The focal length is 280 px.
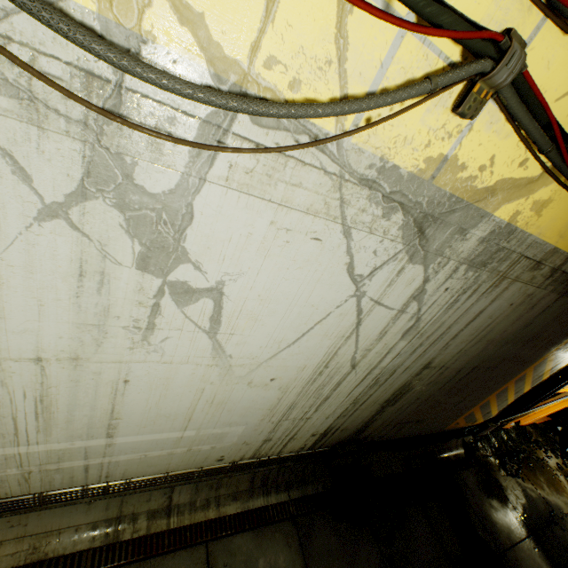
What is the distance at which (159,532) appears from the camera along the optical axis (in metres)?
4.00

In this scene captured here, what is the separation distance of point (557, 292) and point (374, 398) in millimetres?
2810

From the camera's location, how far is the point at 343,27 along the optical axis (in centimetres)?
130

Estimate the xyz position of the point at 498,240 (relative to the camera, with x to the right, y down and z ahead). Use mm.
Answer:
(2008, -403, 2660)

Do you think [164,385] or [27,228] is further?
[164,385]

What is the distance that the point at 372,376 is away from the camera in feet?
12.3

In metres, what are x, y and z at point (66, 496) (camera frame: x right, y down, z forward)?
(-2.57, 2.51, 3.35)

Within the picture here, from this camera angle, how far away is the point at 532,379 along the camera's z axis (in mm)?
6160

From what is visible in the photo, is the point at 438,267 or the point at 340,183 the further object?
the point at 438,267

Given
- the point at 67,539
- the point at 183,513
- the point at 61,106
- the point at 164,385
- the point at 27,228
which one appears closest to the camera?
the point at 61,106

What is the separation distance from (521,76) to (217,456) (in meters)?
4.84

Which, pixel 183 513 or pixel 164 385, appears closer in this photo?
pixel 164 385

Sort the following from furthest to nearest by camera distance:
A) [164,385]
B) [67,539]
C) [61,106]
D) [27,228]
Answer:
[67,539] > [164,385] > [27,228] > [61,106]

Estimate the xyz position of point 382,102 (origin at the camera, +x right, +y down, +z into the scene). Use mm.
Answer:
(491, -909, 1422)

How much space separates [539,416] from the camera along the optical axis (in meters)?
9.66

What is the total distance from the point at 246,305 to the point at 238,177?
3.31 ft

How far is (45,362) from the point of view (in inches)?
80.0

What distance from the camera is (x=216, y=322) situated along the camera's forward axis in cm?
227

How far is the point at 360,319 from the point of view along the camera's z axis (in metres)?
2.83

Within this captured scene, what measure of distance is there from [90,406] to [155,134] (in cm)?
241

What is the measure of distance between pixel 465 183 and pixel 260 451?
427 cm

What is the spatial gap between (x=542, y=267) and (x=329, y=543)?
5.28 metres

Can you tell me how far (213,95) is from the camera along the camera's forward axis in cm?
121
